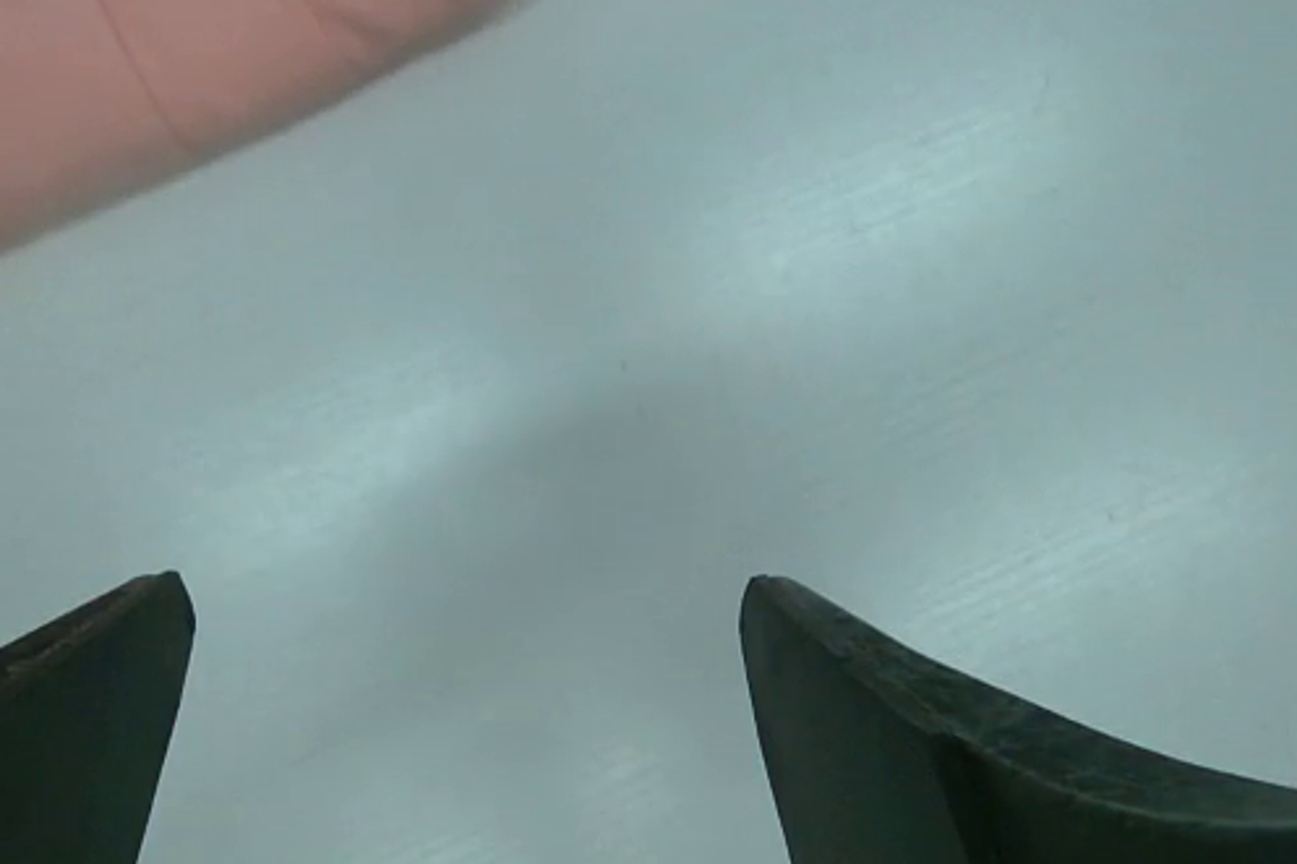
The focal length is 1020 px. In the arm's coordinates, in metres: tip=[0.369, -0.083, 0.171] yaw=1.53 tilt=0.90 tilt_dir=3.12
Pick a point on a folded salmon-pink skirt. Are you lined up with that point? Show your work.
Folded salmon-pink skirt: at (50, 27)
Spot straight below the gripper: (492, 544)
Gap right in the picture ≈ -0.118 m
Gap up in the picture ≈ 0.141 m
Picture right, in the arm's axes = (cos(yaw), sin(yaw)) = (cos(1.53), sin(1.53)) = (0.041, 0.999)
Picture up, in the arm's axes = (-sin(yaw), cos(yaw)) = (-0.999, 0.041)
Move = gap right · picture right + gap up · picture up = -0.118 · (0.041, 0.999) + 0.141 · (-0.999, 0.041) = (-0.146, -0.112) m
New position = tip + move = (0.369, -0.083) + (-0.146, -0.112) = (0.223, -0.195) m
Distance to move = √((-0.146)² + (-0.112)²) = 0.184 m
Lined up (within 0.02 m)? 0.184 ≥ 0.02, so no
